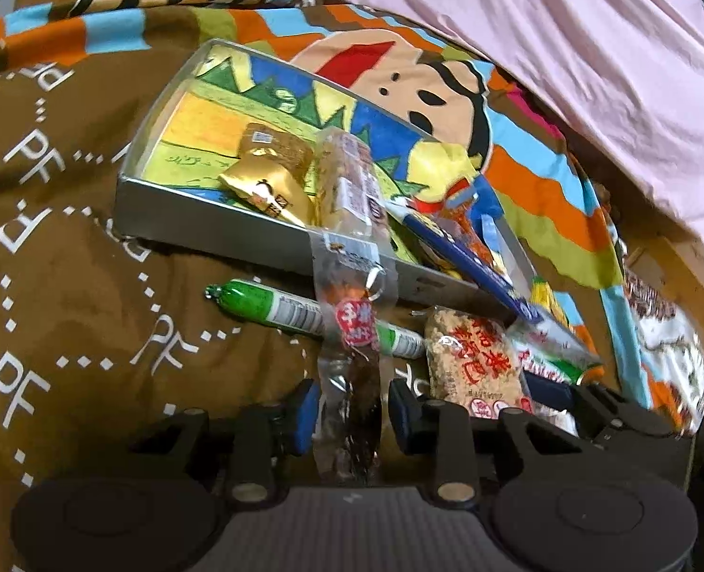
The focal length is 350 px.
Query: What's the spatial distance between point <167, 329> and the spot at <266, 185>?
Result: roughly 0.106 metres
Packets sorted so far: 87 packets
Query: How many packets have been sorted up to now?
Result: So far, 87 packets have been sorted.
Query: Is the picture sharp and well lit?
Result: It is lit well enough to make things out, but the image looks a little soft and grainy.
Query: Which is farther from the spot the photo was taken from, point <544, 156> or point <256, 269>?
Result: point <544, 156>
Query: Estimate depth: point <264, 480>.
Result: roughly 0.061 metres
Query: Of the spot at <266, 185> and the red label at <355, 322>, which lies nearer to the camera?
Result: the red label
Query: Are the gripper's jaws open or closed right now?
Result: The jaws are open, with a gap between the two fingers.
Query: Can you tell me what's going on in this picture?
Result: A black two-fingered gripper is positioned around a clear snack packet, with more packaged snacks nearby and in a colorful tray on a brown patterned cloth.
